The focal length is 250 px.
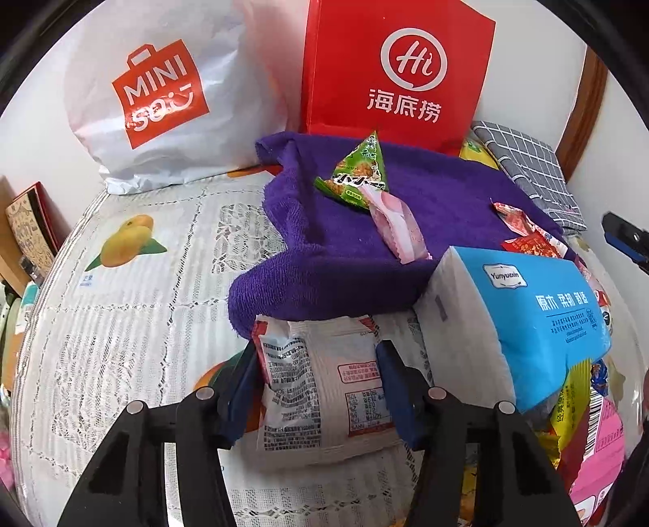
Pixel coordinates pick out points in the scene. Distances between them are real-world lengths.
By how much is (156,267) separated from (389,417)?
0.573 ft

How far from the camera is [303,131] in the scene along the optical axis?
0.268 metres

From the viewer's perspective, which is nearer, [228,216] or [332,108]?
[228,216]

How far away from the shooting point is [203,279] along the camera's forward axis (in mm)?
150

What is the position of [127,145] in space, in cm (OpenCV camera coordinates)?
(-19.4, -13.7, 16.5)

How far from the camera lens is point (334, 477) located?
0.089 m

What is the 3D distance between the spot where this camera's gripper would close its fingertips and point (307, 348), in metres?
0.028

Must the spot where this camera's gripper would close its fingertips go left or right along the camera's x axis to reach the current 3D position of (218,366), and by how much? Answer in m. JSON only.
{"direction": "left", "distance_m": 0.052}

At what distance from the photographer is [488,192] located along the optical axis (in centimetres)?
28.2

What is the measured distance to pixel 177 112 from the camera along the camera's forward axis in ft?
0.534

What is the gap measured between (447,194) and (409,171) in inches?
2.22

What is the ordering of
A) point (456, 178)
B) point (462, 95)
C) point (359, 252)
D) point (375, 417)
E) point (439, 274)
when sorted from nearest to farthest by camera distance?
point (375, 417)
point (439, 274)
point (359, 252)
point (462, 95)
point (456, 178)

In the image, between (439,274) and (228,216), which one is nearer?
(439,274)

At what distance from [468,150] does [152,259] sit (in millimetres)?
430

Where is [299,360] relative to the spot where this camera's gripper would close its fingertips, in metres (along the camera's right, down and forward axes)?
(-0.008, -0.002, -0.031)

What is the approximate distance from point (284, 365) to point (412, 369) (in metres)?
0.052

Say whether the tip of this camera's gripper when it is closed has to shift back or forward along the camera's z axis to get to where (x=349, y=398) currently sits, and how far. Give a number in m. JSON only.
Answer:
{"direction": "back", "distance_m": 0.039}

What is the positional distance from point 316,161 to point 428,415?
0.846ft

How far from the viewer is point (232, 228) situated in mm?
183

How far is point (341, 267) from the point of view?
121 millimetres

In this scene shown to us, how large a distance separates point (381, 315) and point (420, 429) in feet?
0.293

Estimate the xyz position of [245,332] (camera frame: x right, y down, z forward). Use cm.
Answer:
(-3.8, 2.6, 12.2)

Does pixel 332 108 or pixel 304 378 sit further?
pixel 332 108

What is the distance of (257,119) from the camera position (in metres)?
0.211

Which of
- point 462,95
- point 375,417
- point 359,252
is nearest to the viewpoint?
point 375,417

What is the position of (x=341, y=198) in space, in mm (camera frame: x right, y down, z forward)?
(18, -69, 199)

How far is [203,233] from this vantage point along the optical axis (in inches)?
7.01
